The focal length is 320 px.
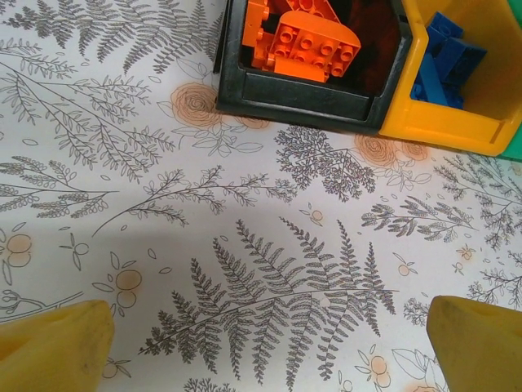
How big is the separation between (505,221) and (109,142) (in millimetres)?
323

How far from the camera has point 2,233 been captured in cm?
16.3

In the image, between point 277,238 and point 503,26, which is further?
point 503,26

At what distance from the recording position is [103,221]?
0.180m

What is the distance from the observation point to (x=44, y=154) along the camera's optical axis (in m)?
0.185

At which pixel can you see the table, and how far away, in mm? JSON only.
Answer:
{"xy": [163, 237], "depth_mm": 186}

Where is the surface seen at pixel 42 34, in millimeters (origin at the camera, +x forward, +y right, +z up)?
(217, -152, 111)

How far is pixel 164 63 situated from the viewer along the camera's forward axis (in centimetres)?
23.7

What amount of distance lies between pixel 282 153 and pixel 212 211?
0.071m

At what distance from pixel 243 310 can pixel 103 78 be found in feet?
0.588

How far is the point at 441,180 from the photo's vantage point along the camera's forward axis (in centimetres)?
27.3

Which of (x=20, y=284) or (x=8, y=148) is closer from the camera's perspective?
(x=20, y=284)

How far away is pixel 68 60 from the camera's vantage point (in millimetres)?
215

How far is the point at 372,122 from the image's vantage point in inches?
8.89

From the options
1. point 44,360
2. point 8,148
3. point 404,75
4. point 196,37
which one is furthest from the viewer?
point 196,37

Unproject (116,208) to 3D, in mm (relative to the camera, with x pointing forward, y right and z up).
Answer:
(185, -86, -7)

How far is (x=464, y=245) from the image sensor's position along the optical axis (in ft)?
0.822

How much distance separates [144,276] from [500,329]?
0.520 ft
